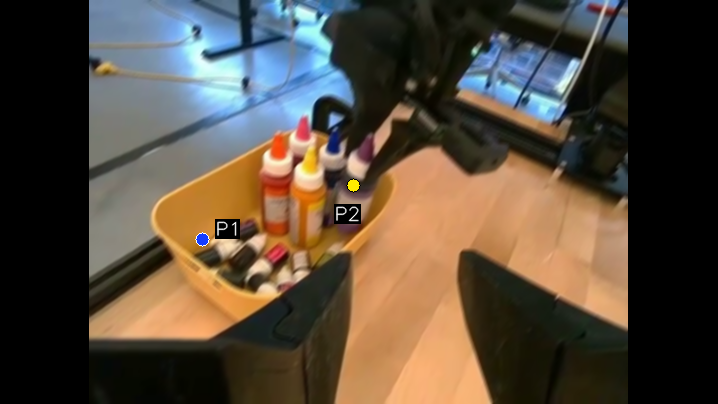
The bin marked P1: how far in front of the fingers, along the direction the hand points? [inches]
About 9.0 inches
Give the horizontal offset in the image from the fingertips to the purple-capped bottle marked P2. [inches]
Left 1.3 inches
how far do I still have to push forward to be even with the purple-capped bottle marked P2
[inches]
About 9.0 inches
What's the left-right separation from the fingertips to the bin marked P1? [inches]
Left 7.2 inches
